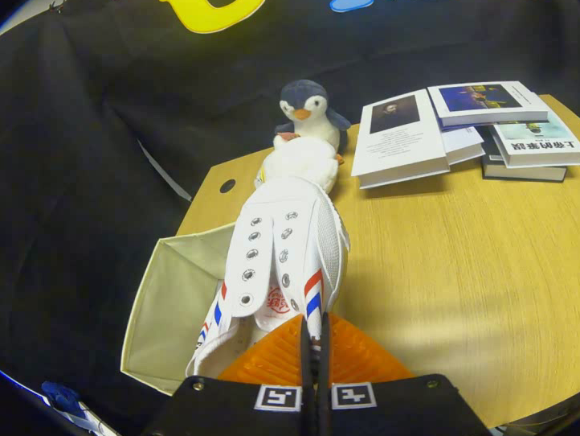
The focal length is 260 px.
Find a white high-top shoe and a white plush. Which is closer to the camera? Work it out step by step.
White high-top shoe: pixel (298, 287), depth: about 14.1 cm
White plush: pixel (302, 158), depth: about 48.5 cm
Compare the depths: 14.1 < 48.5
Answer: white high-top shoe
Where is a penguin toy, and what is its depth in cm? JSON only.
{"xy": [305, 108], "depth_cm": 49.8}
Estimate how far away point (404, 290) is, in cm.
34.7
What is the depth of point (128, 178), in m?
0.828
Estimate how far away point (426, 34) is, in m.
0.489
